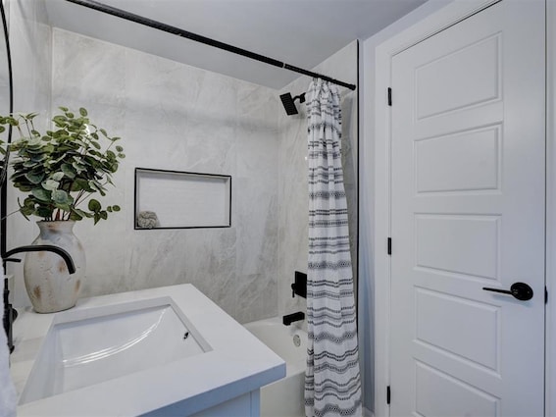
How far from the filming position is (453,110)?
4.24 feet

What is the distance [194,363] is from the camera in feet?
2.30

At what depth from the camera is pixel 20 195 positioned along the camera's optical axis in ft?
3.91

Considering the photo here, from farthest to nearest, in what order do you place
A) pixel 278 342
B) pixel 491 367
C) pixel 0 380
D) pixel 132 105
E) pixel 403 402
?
pixel 278 342, pixel 132 105, pixel 403 402, pixel 491 367, pixel 0 380

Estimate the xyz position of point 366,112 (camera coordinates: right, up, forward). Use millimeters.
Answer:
(558, 607, 1733)

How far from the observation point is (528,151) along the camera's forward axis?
1.06m

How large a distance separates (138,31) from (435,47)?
1715 mm

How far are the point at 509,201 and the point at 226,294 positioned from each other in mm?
1907

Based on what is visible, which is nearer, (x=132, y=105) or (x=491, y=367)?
(x=491, y=367)

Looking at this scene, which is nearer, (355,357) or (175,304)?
(175,304)

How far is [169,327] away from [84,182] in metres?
0.63

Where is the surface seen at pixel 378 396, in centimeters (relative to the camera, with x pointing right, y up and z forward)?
(59, -110, 161)

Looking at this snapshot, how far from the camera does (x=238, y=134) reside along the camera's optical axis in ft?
7.55

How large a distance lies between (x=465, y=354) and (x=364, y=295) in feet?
1.95

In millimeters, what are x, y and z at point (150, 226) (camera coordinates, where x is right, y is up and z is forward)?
(-888, -123, 1940)

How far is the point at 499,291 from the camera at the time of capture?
1.13 m

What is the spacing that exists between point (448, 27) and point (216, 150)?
1.63m

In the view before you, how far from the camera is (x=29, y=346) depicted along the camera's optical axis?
81cm

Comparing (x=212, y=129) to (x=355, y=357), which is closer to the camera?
(x=355, y=357)

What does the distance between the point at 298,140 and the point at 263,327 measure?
160 centimetres

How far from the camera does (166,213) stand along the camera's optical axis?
2.02 metres

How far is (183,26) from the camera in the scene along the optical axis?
1.68 metres

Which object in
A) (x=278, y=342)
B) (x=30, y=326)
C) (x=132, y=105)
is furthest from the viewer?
(x=278, y=342)
